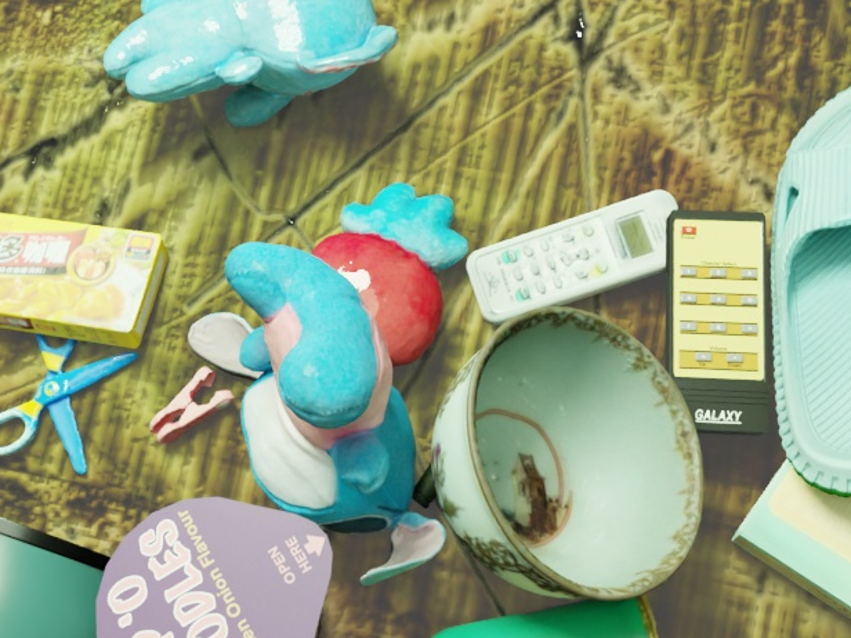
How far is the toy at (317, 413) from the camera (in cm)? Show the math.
Endpoints: (241, 245), (398, 575)
Actual span ≈ 20.7 cm
Apparent span = √((398 - 241)² + (575 - 245)²) = 365 px
Focal length ≈ 1270 px
Distance = focal length × actual span / apparent span = 1270 × 20.7 / 365 = 72.0 cm
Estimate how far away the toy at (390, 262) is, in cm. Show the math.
Endpoints: (345, 207), (437, 334)
Actual span ≈ 9.9 cm
Apparent span = √((437 - 345)² + (334 - 207)²) = 157 px
Distance = focal length × actual span / apparent span = 1270 × 9.9 / 157 = 80.1 cm
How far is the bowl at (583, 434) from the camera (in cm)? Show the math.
Endpoints: (562, 306), (562, 598)
Actual span ≈ 16.2 cm
Apparent span = 598 - 306 = 292 px
Distance = focal length × actual span / apparent span = 1270 × 16.2 / 292 = 70.5 cm
